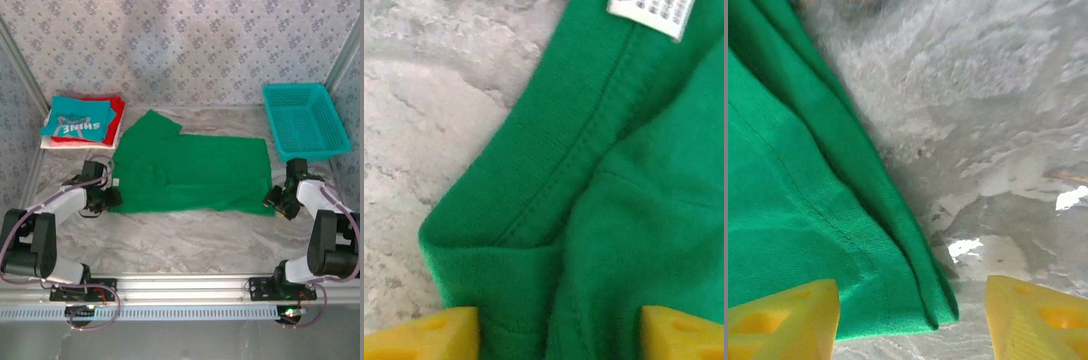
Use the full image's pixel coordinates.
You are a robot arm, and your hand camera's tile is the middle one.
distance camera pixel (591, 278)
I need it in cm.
9.0 centimetres
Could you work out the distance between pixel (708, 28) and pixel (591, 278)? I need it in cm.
6.7 centimetres
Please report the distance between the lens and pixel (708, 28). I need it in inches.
3.6 inches
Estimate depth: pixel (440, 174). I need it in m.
0.089 metres
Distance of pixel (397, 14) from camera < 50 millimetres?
No
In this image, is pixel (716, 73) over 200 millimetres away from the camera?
No
